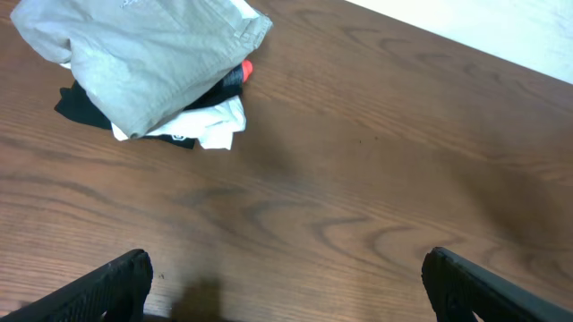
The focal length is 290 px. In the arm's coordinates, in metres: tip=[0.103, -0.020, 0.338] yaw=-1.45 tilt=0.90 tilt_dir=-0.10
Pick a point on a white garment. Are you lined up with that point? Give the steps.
White garment: at (209, 124)
Going straight down, the gripper lands at: (219, 281)
Offset right in the image ≈ -0.040 m
Offset up in the image ≈ 0.219 m
Image right, in the arm's axes = (cos(yaw), sin(yaw)) = (cos(-1.45), sin(-1.45)) = (0.121, -0.993)
Image up, in the arm's axes = (-sin(yaw), cos(yaw)) = (0.993, 0.121)
Move = offset right × image right + offset up × image up = -0.040 × (0.121, -0.993) + 0.219 × (0.993, 0.121) = (0.213, 0.066) m
New position = tip + move = (0.103, -0.020) + (0.213, 0.066) = (0.316, 0.046) m
Length of the move = √(0.213² + 0.066²) = 0.223 m
Lined up (within 0.02 m)? 0.223 ≥ 0.02, so no
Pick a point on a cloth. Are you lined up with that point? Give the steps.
Cloth: at (149, 50)
Going straight down, the gripper lands at: (219, 281)
Offset right in the image ≈ -0.114 m
Offset up in the image ≈ 0.244 m
Image right, in the arm's axes = (cos(yaw), sin(yaw)) = (cos(-1.45), sin(-1.45)) = (0.121, -0.993)
Image up, in the arm's axes = (-sin(yaw), cos(yaw)) = (0.993, 0.121)
Move = offset right × image right + offset up × image up = -0.114 × (0.121, -0.993) + 0.244 × (0.993, 0.121) = (0.228, 0.143) m
New position = tip + move = (0.103, -0.020) + (0.228, 0.143) = (0.331, 0.123) m
Length of the move = √(0.228² + 0.143²) = 0.269 m
Lined up (within 0.02 m)? 0.269 ≥ 0.02, so no
